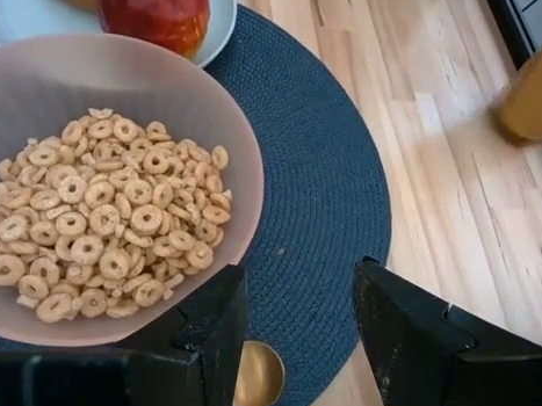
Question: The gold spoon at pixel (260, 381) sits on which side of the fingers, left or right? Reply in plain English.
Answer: Confirmed: left.

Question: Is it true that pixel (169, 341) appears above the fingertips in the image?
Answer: No.

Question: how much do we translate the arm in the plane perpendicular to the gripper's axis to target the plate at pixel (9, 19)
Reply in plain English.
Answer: Correction is 19.8 cm to the left and 8.9 cm up.

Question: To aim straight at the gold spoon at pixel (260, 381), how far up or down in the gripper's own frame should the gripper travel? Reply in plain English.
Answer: A correction of 12.2 cm down.

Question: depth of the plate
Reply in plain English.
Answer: It's 26.9 cm away.

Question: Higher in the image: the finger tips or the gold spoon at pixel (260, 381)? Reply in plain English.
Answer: In the image, the finger tips appear higher than the gold spoon at pixel (260, 381).

